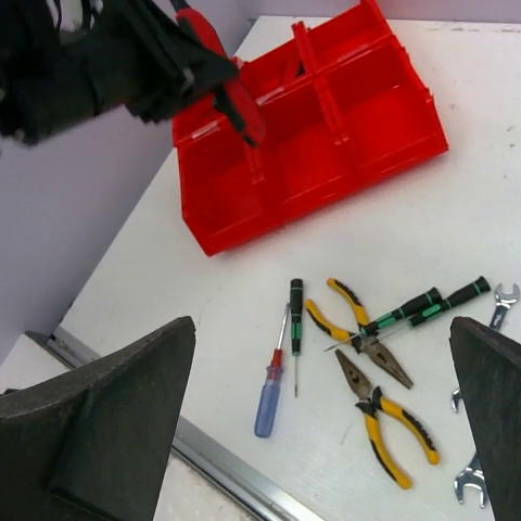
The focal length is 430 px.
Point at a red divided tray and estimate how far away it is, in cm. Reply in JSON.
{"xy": [323, 76], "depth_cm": 59.6}
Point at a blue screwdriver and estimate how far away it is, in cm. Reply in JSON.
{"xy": [270, 390], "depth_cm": 50.5}
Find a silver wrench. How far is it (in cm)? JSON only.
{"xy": [505, 299], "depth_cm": 46.3}
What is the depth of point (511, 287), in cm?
46.7
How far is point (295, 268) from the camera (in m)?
0.578
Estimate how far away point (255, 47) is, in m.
0.817
